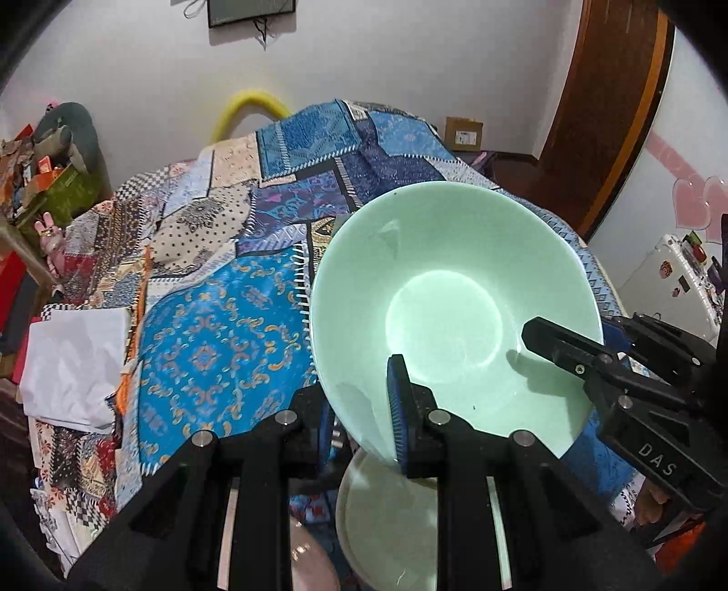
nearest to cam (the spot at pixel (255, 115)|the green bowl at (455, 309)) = the green bowl at (455, 309)
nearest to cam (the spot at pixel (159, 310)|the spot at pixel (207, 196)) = the spot at pixel (159, 310)
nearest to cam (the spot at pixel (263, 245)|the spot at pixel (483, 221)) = the spot at pixel (483, 221)
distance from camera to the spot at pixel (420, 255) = 15.2 centimeters
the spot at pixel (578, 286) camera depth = 12.2 centimeters
